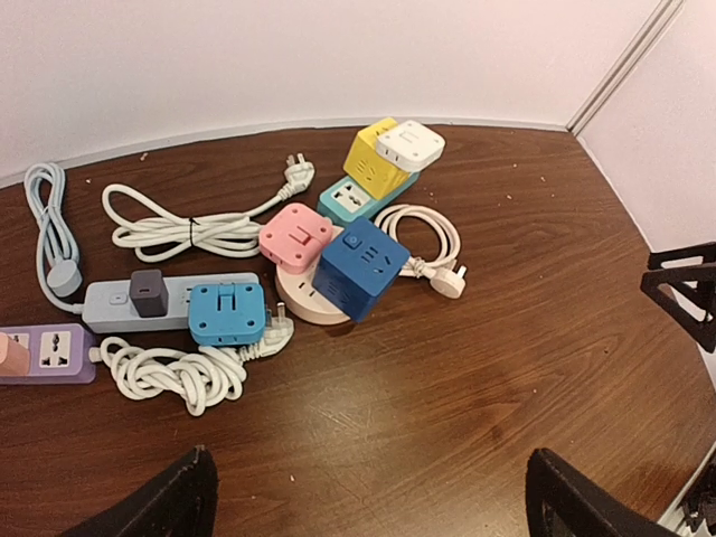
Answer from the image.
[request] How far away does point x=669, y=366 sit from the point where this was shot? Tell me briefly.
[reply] Point x=669, y=366 has a depth from the camera of 478 mm.
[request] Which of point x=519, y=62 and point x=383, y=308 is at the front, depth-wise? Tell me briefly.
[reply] Depth-wise, of point x=519, y=62 and point x=383, y=308, the nearer is point x=383, y=308.
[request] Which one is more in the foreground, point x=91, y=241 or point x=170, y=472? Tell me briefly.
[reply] Measured from the camera, the closer of point x=91, y=241 and point x=170, y=472 is point x=170, y=472.
